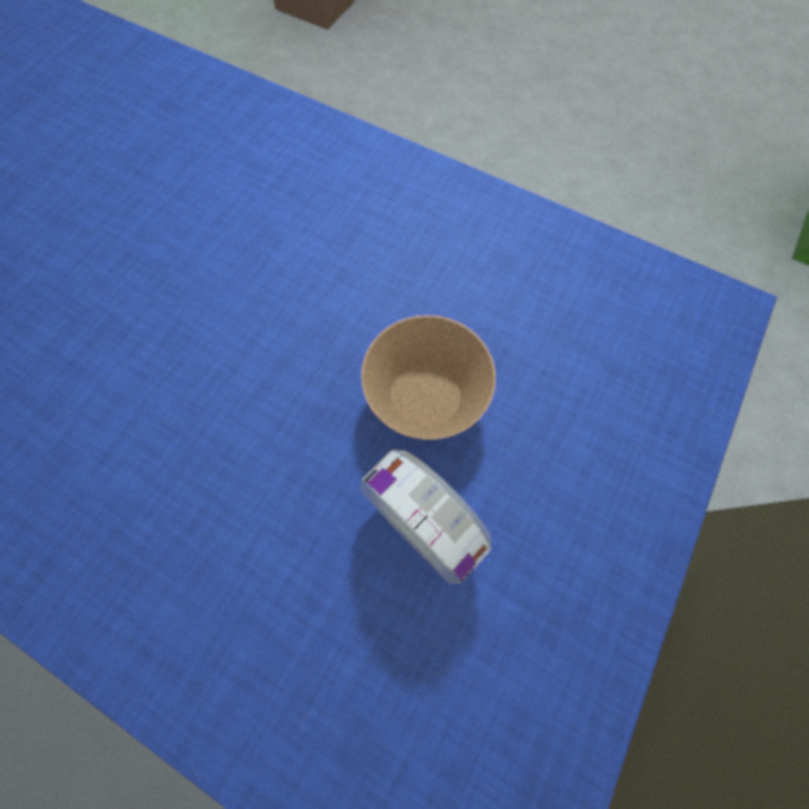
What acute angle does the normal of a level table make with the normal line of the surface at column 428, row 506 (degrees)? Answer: 1°
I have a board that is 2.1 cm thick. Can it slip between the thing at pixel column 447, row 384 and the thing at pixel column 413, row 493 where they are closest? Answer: No
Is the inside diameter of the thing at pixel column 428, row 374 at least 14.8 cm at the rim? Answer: No
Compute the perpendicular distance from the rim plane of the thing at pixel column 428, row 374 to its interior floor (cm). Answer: 4.1 cm
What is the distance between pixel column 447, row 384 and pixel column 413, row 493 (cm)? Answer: 12.5 cm
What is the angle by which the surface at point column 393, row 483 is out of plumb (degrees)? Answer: 57°
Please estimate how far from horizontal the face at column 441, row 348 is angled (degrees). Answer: 67°
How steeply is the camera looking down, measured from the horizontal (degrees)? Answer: 71°
